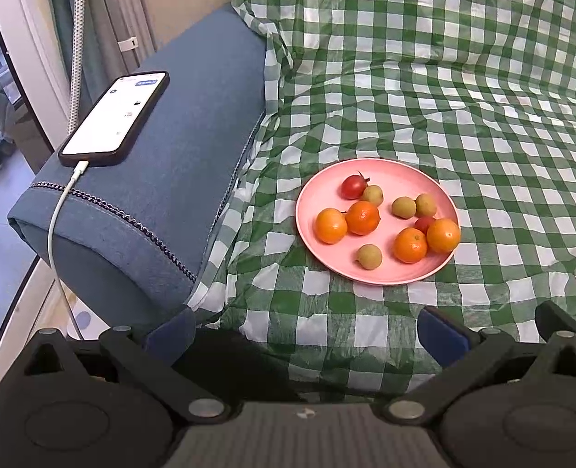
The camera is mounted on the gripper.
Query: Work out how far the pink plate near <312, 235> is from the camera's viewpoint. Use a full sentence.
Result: The depth of the pink plate near <312, 235> is 39.9 cm.
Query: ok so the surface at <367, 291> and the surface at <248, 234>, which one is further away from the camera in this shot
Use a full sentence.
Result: In this photo, of the surface at <367, 291> and the surface at <248, 234>, the more distant one is the surface at <248, 234>.
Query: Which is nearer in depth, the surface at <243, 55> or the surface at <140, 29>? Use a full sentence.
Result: Out of the surface at <243, 55> and the surface at <140, 29>, closest to the camera is the surface at <243, 55>.
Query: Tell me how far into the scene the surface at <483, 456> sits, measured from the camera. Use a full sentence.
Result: The surface at <483, 456> lies at roughly 4.1 cm from the camera.
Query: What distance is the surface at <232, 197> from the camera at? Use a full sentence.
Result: Seen from the camera, the surface at <232, 197> lies at a depth of 43.4 cm.
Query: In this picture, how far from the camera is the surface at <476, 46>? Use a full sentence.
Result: The surface at <476, 46> has a depth from the camera of 57.8 cm.
